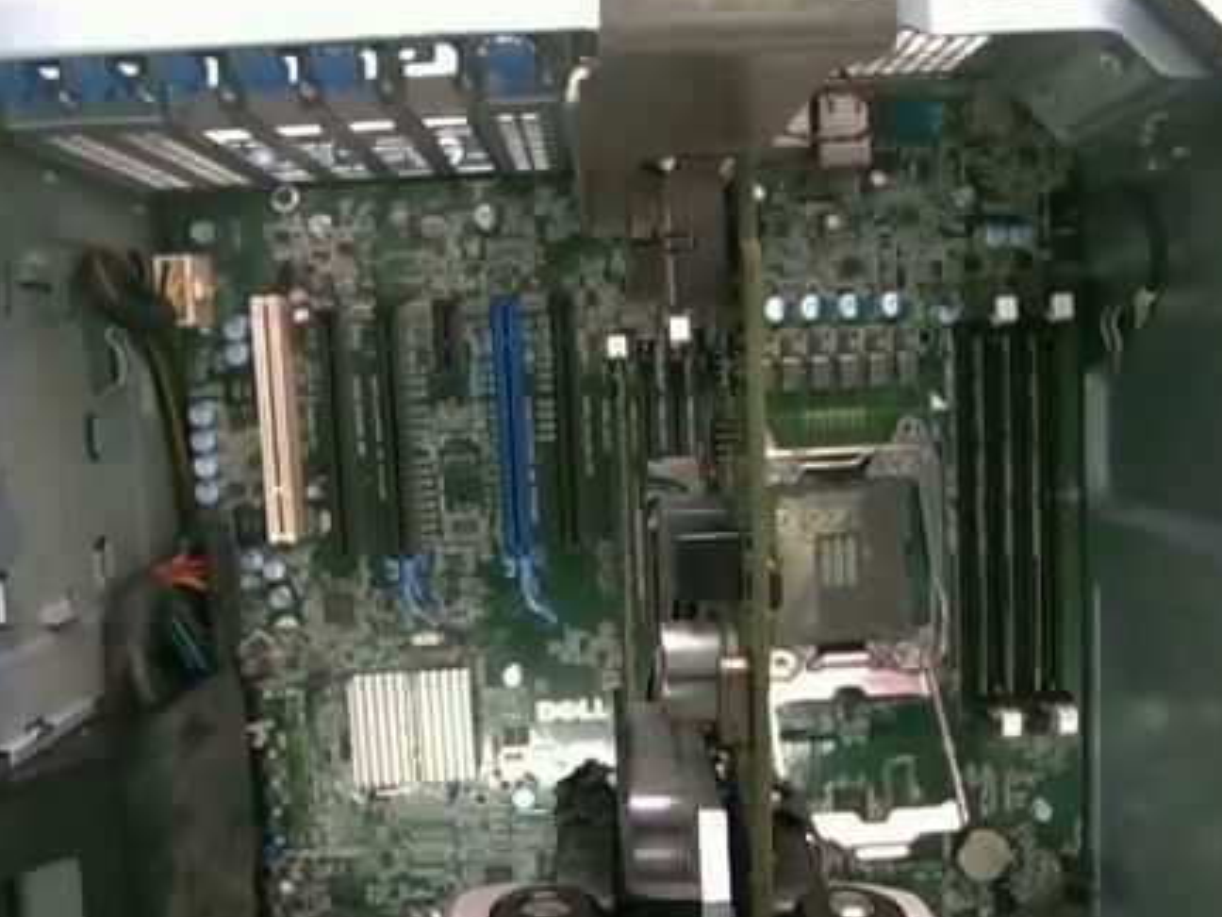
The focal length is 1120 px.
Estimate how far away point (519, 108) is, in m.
0.292
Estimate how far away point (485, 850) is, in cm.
41.3
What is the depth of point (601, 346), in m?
0.397
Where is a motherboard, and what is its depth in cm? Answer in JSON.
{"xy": [451, 406], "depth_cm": 39.8}
